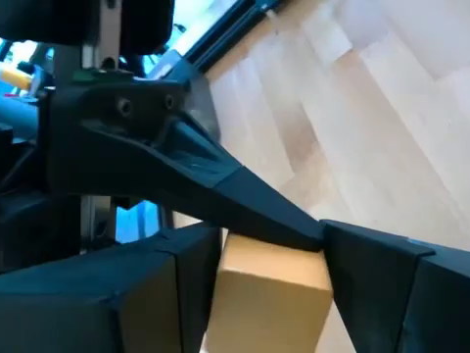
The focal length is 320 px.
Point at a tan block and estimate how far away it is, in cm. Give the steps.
Location: (273, 284)
Edge pixels: (214, 292), (328, 311)
Apparent size = sqrt((328 - 214)^2 + (311 - 292)^2) = 116 px
Physical size ≈ 3.3 cm
Depth = focal length * physical size / apparent size = 320 * 3.3 / 116 = 9.1 cm
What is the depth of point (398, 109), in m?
0.349
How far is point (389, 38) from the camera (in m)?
0.381
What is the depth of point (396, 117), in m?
0.348
